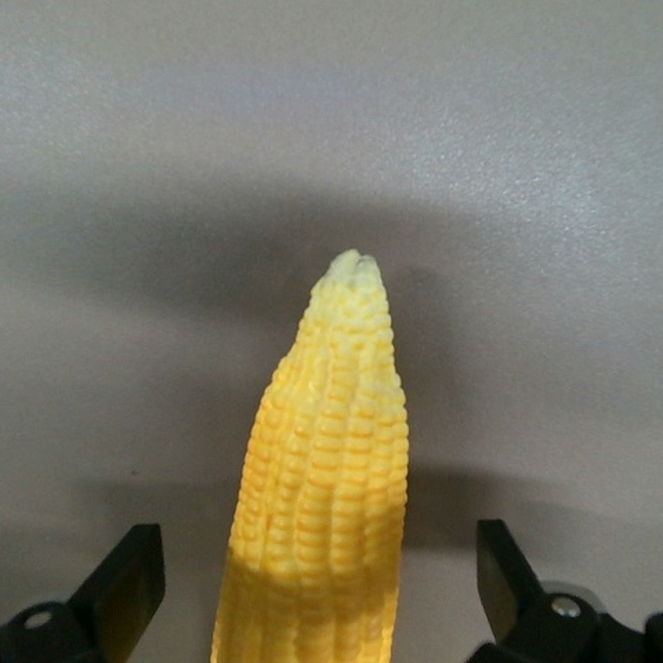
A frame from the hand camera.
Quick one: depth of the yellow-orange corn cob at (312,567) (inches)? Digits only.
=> 4.8
